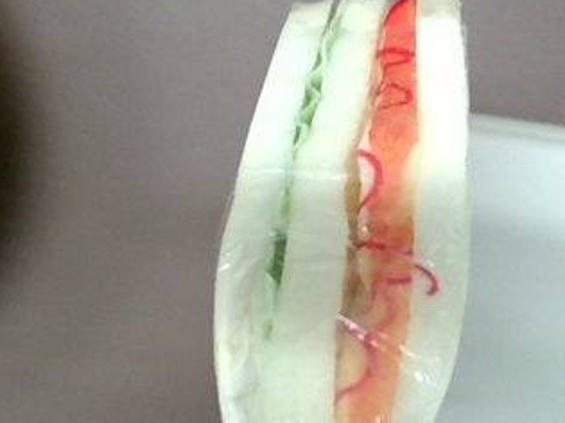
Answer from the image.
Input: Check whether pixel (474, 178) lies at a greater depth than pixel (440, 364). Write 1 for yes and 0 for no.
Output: 1
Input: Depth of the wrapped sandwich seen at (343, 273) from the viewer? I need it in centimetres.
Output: approx. 13.7 cm
